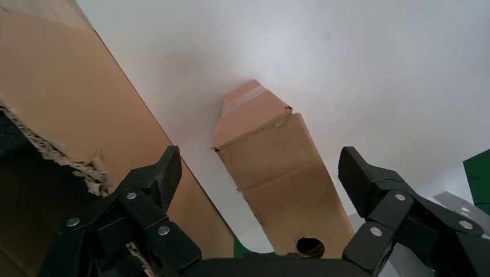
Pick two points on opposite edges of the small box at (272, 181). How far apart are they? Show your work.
True size ≈ 5.0 cm
Opposite edges: (244, 197), (319, 155)
Size in the image = √((319 − 244)² + (197 − 155)²) = 86 px
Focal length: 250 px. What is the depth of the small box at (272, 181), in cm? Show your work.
Depth = focal length × true size ÷ size in the image = 250 × 5.0 ÷ 86 = 14.5 cm
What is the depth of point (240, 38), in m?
0.351
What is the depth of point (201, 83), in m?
0.370
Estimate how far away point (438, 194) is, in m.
0.777
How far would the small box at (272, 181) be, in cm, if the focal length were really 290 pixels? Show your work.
Depth = focal length × true size ÷ size in the image = 290 × 5.0 ÷ 86 = 16.9 cm
